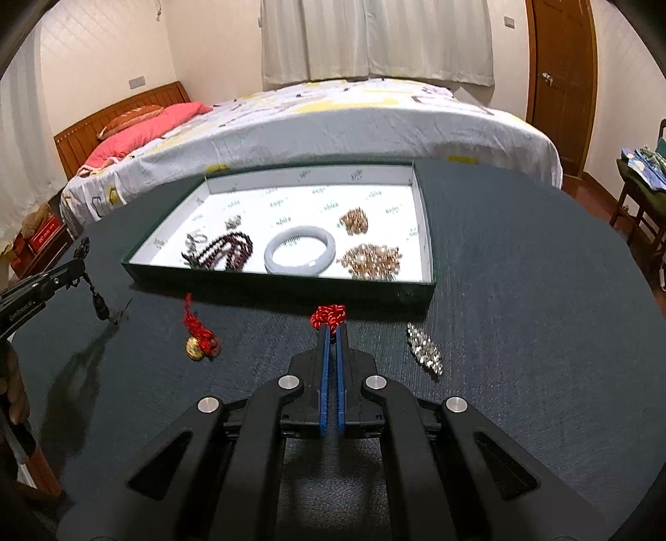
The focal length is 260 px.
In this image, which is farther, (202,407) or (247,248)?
(247,248)

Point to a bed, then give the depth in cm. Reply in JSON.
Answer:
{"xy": [333, 121], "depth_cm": 47.4}

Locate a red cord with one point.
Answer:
[329,314]

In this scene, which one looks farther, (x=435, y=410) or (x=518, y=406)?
(x=518, y=406)

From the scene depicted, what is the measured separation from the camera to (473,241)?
9.45 inches

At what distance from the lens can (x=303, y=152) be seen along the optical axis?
1.698 ft

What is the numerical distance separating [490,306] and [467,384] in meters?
0.073

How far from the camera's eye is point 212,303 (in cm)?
21.6

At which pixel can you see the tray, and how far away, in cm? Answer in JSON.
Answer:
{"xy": [271, 285], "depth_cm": 19.0}

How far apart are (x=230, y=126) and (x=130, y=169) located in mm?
429

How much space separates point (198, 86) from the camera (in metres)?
1.592

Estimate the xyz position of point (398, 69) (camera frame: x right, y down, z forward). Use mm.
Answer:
(446, -1346, 1312)

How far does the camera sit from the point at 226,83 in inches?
62.23

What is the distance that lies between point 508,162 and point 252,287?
563mm

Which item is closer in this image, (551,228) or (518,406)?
(518,406)

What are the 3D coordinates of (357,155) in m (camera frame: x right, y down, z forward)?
(0.051, -0.235, 0.497)

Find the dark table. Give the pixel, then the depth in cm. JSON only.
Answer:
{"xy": [520, 333], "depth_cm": 15.7}

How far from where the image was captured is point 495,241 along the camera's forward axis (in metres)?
0.238

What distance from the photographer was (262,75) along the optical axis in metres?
1.508

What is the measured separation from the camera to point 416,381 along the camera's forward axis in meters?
0.148

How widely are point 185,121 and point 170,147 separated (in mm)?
925
